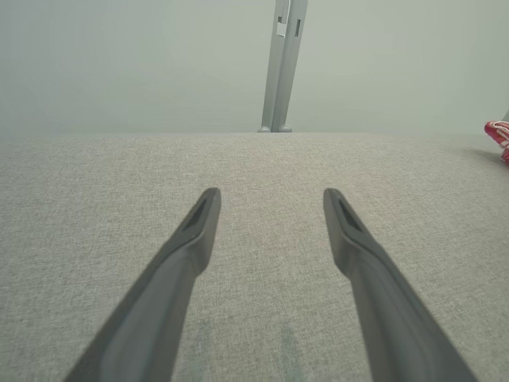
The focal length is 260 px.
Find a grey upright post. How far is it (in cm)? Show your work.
Position in the image: (283, 64)
Opposite edges: (268, 64), (296, 67)
Apparent size = sqrt((296 - 268)^2 + (67 - 64)^2) = 28 px
Real size ≈ 7.3 cm
Distance from the camera = focal length * real size / apparent size = 260 * 7.3 / 28 = 67.8 cm
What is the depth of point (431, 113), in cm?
87.2
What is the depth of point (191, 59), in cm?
56.2
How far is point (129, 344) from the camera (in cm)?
5.3
